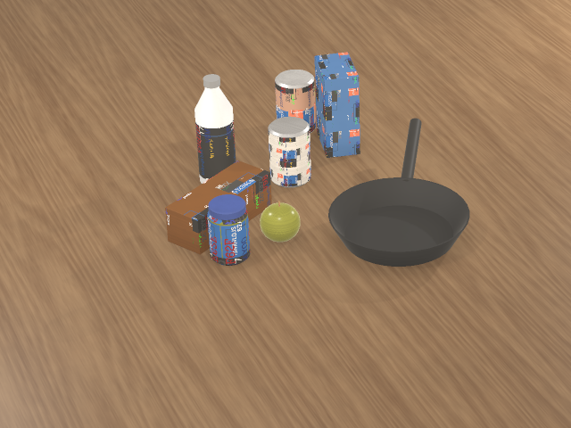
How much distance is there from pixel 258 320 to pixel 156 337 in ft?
0.540

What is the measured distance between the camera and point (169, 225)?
2.904m

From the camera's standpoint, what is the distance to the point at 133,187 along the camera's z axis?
308.7 centimetres

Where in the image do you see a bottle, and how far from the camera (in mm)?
(214, 129), 3012 mm

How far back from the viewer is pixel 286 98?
3180 mm

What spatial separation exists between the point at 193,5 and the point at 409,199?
968 millimetres

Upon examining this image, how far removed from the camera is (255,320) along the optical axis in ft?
8.917

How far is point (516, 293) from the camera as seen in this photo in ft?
9.036

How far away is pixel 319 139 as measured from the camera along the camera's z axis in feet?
10.530

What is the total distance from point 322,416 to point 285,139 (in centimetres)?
66.6

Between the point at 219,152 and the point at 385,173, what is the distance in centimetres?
30.9

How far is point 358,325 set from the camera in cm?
269.7

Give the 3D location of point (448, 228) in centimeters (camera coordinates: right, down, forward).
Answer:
(27.9, 2.5, 292.1)

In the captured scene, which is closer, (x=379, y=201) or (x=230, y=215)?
(x=230, y=215)

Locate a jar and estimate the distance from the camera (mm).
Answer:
(228, 230), 2813 mm

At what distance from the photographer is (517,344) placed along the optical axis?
2636 millimetres

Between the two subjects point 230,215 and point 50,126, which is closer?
point 230,215

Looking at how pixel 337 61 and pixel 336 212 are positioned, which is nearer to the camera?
pixel 336 212

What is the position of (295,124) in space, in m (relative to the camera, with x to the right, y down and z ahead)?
(0.018, -0.160, 3.038)
